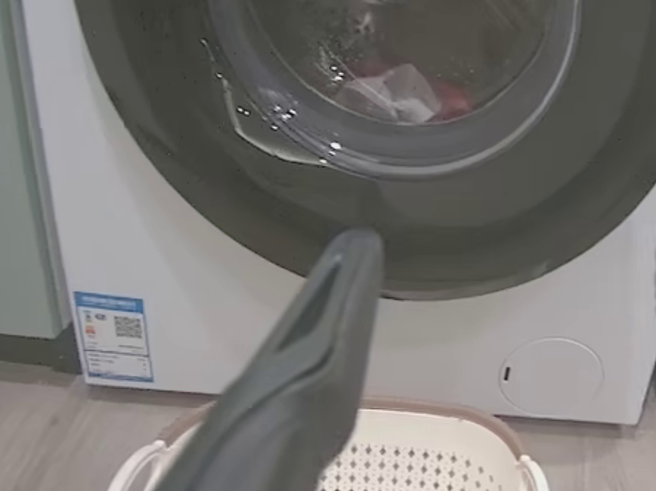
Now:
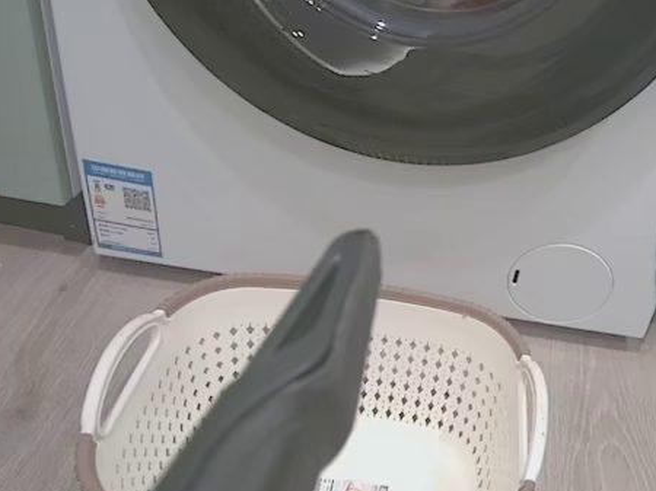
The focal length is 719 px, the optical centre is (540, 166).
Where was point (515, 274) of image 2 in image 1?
[506, 372]
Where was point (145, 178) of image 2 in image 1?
[136, 306]
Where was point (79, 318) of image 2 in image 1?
[71, 452]
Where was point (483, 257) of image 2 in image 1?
[472, 363]
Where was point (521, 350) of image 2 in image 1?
[519, 450]
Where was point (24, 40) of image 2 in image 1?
[14, 180]
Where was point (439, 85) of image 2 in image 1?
[421, 195]
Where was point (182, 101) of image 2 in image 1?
[172, 228]
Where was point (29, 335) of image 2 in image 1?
[21, 474]
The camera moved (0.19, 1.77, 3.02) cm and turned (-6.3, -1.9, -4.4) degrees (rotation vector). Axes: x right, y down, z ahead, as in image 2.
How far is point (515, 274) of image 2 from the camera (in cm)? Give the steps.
Match in image 1: (506, 372)
Lens distortion: small
Without the rotation = (506, 372) rotated by (6.3, 1.9, 4.4) degrees = (518, 286)
Disparity in y = 286 - 274 = 12 px
Pixels from centre = 286 - 166 = 120 px
Depth = (focal length × move down - pixels from centre × move ahead) / disparity = (719 × 1.77 - 120 × 3.02) / 12 = (1272.63 - 362.4) / 12 = 910.23 / 12 = 75.9 cm
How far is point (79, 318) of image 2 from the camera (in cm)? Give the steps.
Match in image 1: (71, 452)
Lens distortion: too large to triangulate
Depth ≈ 72.6 cm
